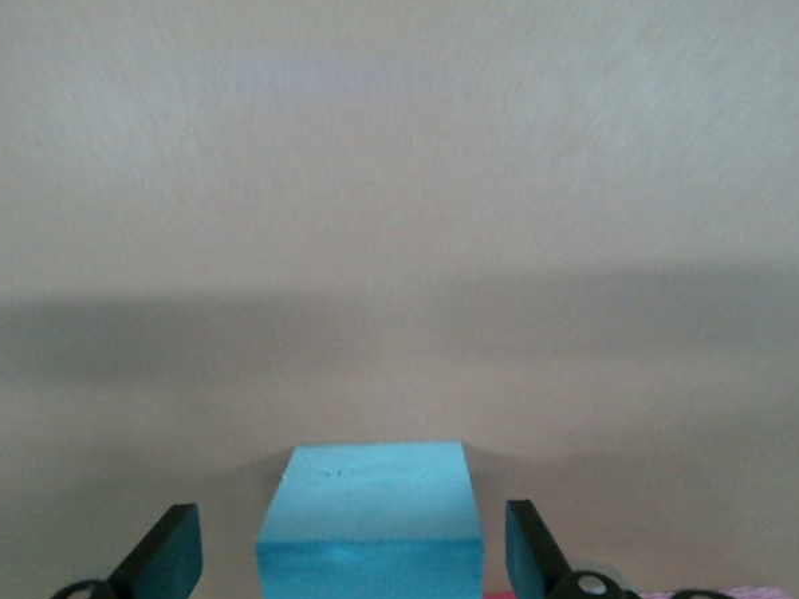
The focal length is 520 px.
how much to nudge the hand left or right for the light blue block at (x=367, y=531)
Answer in centimeters. Tell me briefly.
Approximately 0.5 cm right.
Please report the distance between the lens and the light blue block at (x=367, y=531). Answer in centimeters. Tell me briefly.
13.6 cm, roughly.
